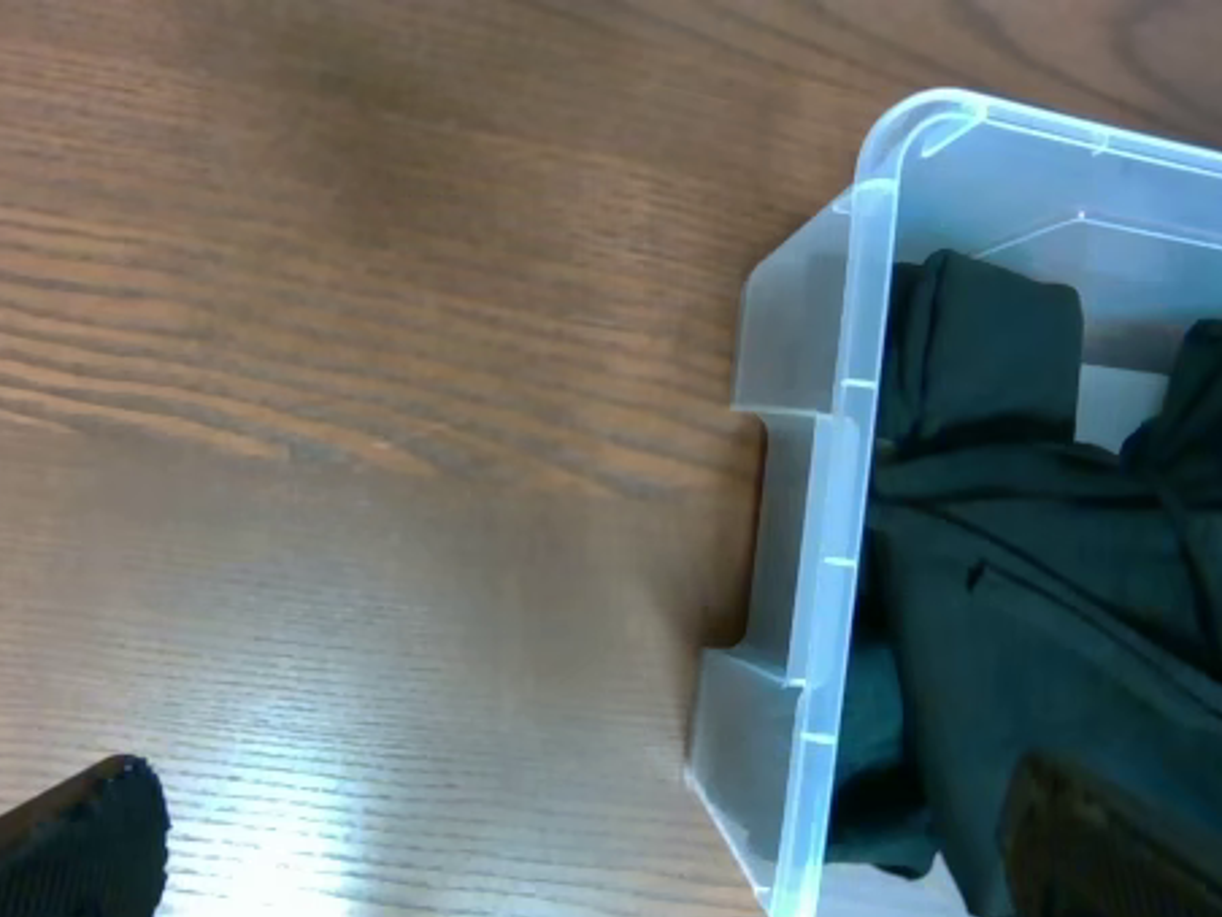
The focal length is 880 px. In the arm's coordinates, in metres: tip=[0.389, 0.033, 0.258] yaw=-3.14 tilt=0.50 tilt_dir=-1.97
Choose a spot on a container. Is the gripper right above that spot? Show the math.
Container: pixel (1190, 233)
Where the gripper would land: (422, 570)
Offset right in the image ≈ 0.258 m
Offset up in the image ≈ 0.126 m
Image right, in the arm's axes = (cos(yaw), sin(yaw)) = (cos(-3.14), sin(-3.14)) = (-1.000, -0.002)
Image up, in the arm's axes = (-sin(yaw), cos(yaw)) = (0.002, -1.000)
Move = offset right × image right + offset up × image up = 0.258 × (-1.000, -0.002) + 0.126 × (0.002, -1.000) = (-0.258, -0.127) m
Target = tip + move = (0.389, 0.033) + (-0.258, -0.127) = (0.131, -0.094) m
Length of the move = √((-0.258)² + (-0.127)²) = 0.288 m
Lined up (within 0.02 m)? 0.288 ≥ 0.02, so no
